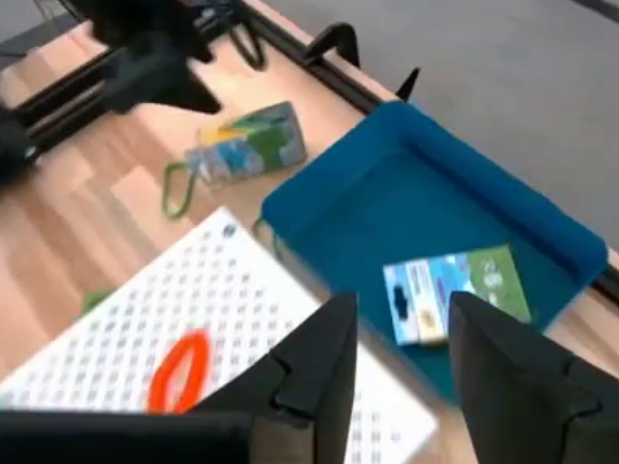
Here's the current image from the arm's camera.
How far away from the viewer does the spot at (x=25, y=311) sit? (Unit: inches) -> 21.2 inches from the camera.
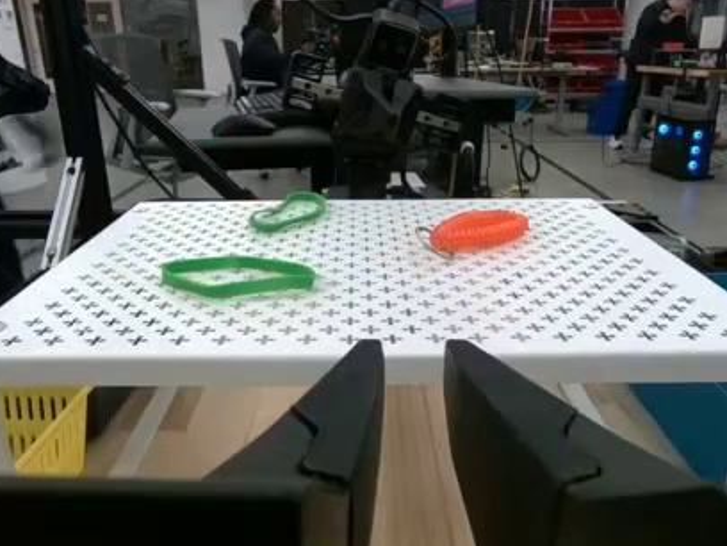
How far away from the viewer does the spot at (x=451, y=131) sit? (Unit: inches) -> 23.4 inches from the camera.
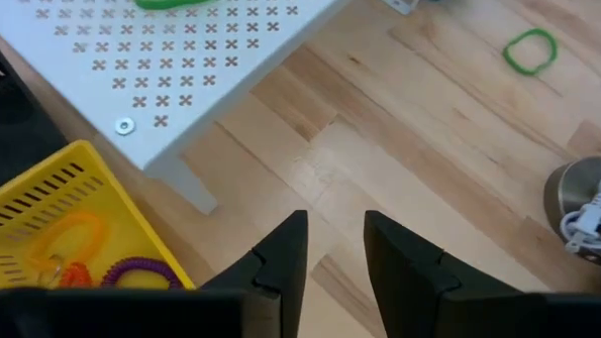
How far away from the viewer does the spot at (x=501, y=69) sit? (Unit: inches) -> 13.8 inches from the camera.
